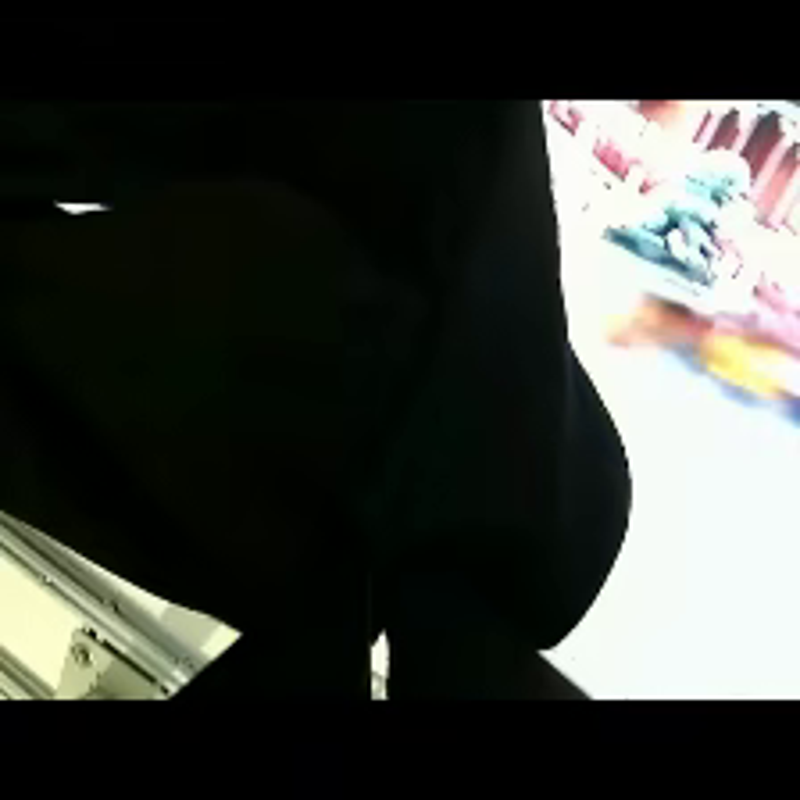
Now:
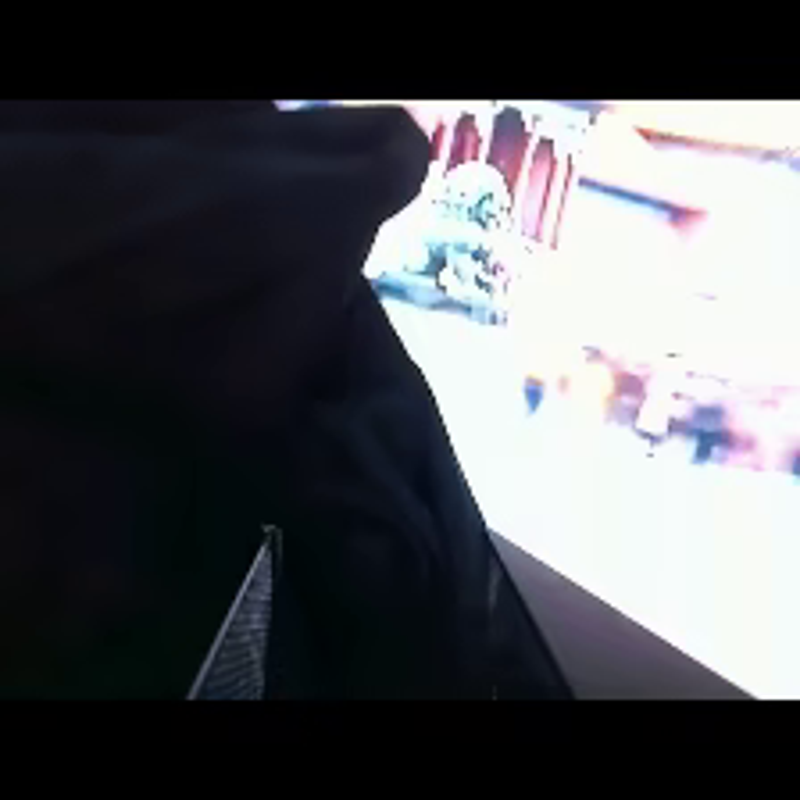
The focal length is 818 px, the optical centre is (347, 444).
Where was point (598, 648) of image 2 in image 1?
on the gripper
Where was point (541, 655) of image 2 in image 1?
on the gripper
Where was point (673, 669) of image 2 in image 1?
on the gripper
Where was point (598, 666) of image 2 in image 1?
on the gripper
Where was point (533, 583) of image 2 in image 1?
on the gripper
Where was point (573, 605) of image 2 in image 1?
on the gripper
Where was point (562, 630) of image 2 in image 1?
on the gripper
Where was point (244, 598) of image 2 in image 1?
on the gripper
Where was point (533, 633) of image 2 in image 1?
on the gripper
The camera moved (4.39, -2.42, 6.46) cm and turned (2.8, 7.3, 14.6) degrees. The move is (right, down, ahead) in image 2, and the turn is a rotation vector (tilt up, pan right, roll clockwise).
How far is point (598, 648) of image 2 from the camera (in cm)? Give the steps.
Match in image 1: it moves with the camera, so can't triangulate
Depth ≈ 11.6 cm
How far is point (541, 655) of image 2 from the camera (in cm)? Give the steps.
Match in image 1: it moves with the camera, so can't triangulate
Depth ≈ 12.7 cm
